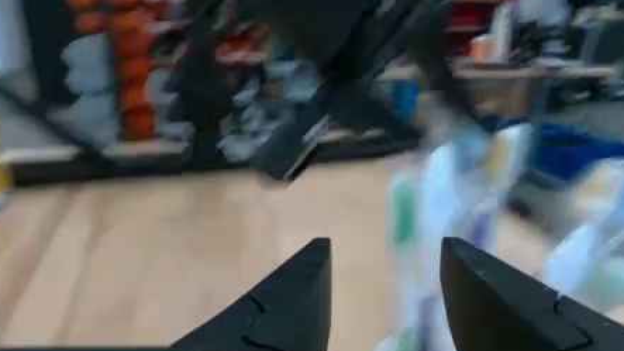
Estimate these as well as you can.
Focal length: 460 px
The range from the camera to pixel (195, 40) is 62.3 cm.
The additional distance from the camera to pixel (334, 181), beyond pixel (524, 299), is 60.8 cm.
In this image, the depth of pixel (110, 21) is roughly 242.5 cm.
Of pixel (462, 339) and pixel (334, 203), nearest the camera position is pixel (462, 339).
The direct distance between pixel (524, 299) and pixel (462, 339) works out to 2.3 cm.
